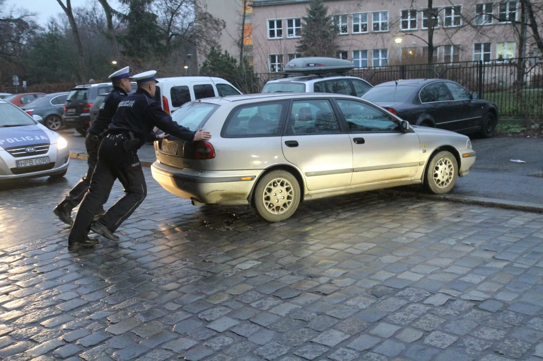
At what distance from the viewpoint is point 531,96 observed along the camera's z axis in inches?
615

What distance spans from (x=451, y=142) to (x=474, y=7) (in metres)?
20.7

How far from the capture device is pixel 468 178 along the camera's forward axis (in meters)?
9.34

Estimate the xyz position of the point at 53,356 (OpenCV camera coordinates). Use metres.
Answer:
(-1.49, 1.20, 3.71)

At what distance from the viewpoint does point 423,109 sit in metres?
11.8

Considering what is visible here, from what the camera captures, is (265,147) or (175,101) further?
(175,101)

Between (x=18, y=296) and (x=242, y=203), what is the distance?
2.77 meters

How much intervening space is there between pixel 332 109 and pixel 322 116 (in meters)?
0.18

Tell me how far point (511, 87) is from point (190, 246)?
1347cm

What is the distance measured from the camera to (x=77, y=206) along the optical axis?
299 inches

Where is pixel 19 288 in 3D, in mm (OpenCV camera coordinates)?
(-2315, 998, 5004)

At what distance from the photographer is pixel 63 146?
422 inches

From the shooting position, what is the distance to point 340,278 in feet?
16.2

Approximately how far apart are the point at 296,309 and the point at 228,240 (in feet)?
6.96

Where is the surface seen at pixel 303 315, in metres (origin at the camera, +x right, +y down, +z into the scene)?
(0.25, 1.04, 4.19)

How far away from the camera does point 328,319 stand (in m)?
4.09

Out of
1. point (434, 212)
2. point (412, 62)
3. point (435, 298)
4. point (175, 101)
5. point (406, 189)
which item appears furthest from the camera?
point (412, 62)

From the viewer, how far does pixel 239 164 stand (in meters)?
6.52

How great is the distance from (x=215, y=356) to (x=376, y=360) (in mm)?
1057

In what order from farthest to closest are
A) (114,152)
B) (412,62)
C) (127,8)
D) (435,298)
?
(127,8), (412,62), (114,152), (435,298)

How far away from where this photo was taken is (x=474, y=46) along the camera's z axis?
50094mm

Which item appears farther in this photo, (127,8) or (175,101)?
(127,8)
